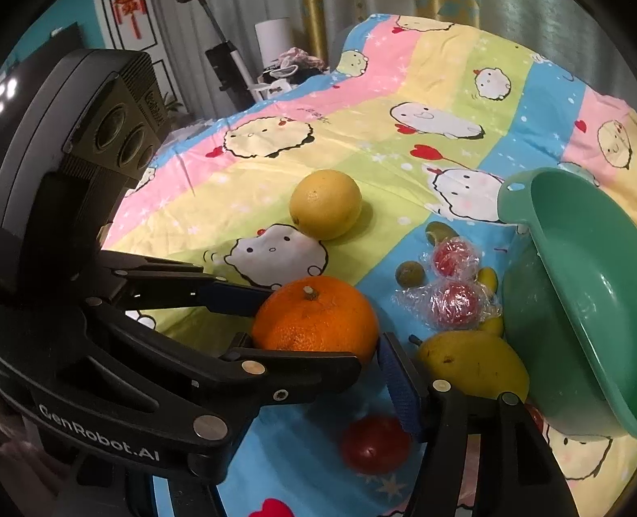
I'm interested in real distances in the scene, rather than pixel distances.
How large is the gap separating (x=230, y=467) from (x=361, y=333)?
0.107 metres

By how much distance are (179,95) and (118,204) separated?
250.6 centimetres

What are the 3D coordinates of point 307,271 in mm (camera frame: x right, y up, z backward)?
(-8, -9, -183)

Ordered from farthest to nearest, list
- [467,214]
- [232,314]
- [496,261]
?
[467,214] > [496,261] > [232,314]

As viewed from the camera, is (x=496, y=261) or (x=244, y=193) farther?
(x=244, y=193)

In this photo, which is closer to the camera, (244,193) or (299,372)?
(299,372)

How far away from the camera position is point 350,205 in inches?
7.00

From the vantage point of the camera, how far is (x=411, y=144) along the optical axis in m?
0.287

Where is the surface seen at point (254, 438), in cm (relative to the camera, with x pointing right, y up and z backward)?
(-3.5, -9.8, -10.8)

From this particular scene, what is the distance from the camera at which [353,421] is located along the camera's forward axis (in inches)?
4.35

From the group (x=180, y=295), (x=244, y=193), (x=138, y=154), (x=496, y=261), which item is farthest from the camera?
(x=244, y=193)

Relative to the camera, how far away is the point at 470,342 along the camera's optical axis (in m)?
0.092

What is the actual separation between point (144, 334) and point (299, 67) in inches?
30.56

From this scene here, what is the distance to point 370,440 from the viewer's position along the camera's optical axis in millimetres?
89

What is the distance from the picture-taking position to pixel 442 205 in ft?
0.689

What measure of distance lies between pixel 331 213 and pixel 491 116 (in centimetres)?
44.3

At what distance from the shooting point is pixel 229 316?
0.161m

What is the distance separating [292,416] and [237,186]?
240mm

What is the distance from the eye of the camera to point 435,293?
0.459ft

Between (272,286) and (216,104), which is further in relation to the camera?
(216,104)

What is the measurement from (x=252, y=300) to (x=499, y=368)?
0.133 m

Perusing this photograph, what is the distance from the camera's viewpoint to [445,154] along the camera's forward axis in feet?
0.881

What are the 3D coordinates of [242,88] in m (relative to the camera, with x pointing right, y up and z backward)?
(-0.399, 0.920, -1.074)
